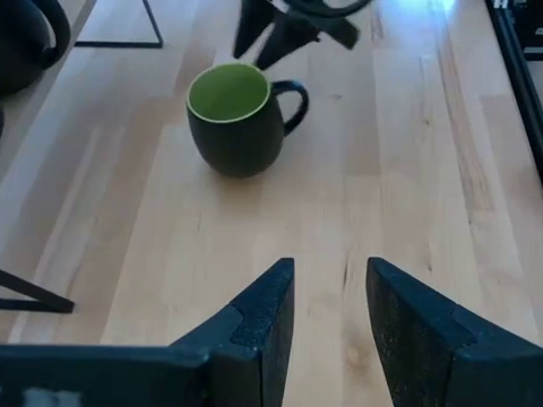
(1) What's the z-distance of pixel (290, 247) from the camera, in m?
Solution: About 0.394 meters
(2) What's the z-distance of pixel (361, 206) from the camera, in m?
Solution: About 0.410 meters
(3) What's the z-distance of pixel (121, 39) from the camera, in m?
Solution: About 0.586 meters
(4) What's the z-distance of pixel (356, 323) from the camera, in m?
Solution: About 0.348 meters
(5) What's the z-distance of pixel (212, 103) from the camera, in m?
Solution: About 0.400 meters
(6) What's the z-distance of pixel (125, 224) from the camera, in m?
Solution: About 0.424 meters
